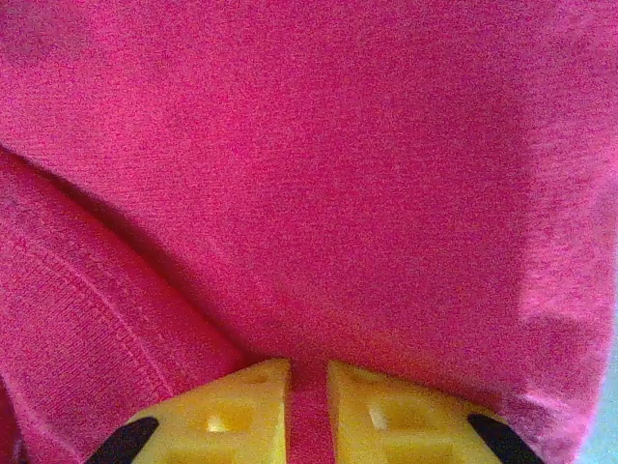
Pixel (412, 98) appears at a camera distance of 2.4 in.
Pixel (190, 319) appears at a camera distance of 3.5 in.
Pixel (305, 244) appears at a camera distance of 2.8 in.
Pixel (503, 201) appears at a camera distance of 2.4 in.
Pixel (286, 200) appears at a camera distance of 2.7 in.
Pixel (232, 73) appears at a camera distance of 2.6 in.
